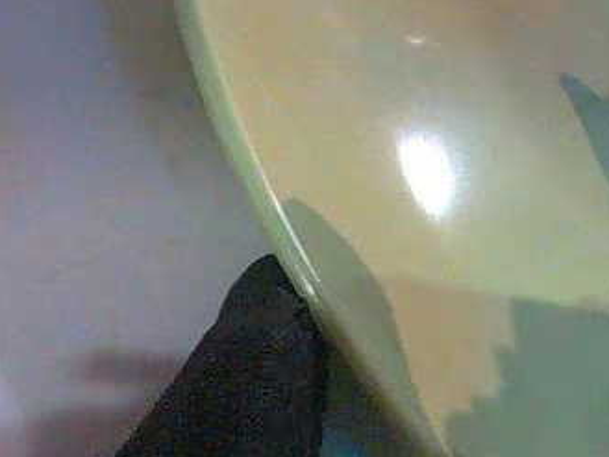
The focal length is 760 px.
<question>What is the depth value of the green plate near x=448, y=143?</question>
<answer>~0.154 metres</answer>
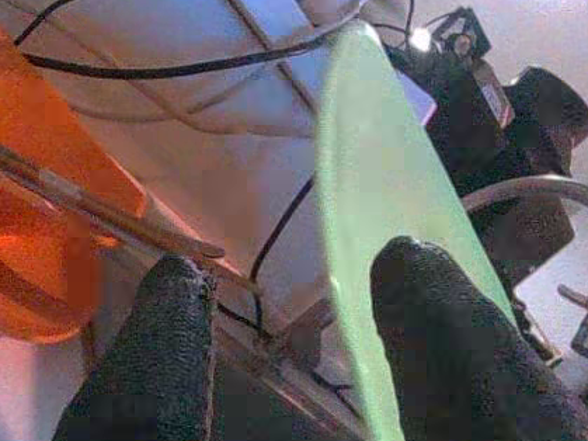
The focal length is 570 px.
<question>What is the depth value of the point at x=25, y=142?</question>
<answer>~0.321 metres</answer>
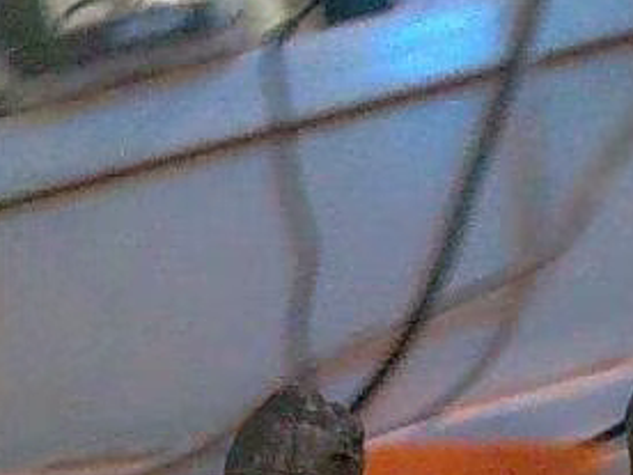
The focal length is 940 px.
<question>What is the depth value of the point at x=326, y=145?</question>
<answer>~0.447 metres</answer>
